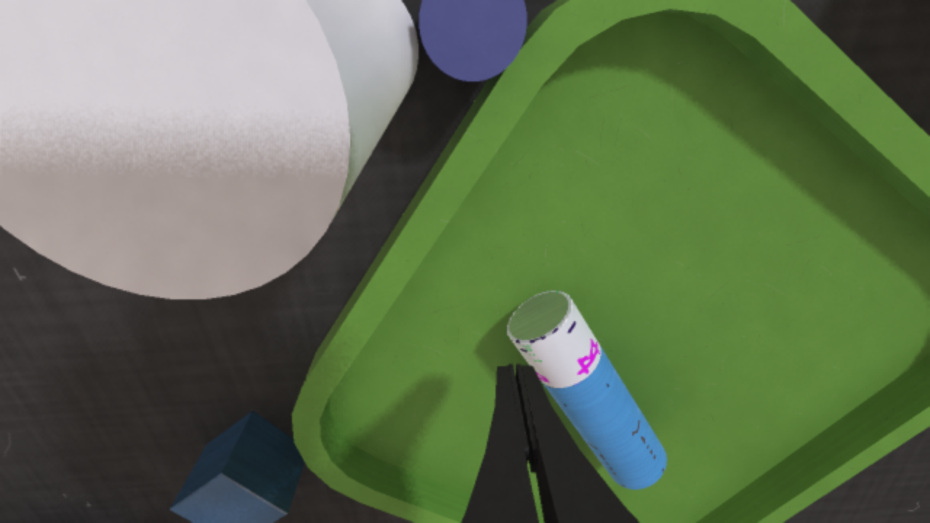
Prompt: With respect to the TCP, which is closer, the block or the battery?
Response: the battery

Prompt: Across and up/down, how far is the cylinder at (191, 131) from where the TCP is pointing in centimeters?
Response: left 3.1 centimeters, then up 6.1 centimeters

Prompt: How big a vertical shift, in the gripper frame, aims the gripper at the cylinder at (472, 35) in centimeters?
Response: up 6.6 centimeters

Prompt: What is the depth gap between the gripper fingertips and the cylinder at (472, 35), along the approach direction only in centimeters?
Response: 0.8 centimeters

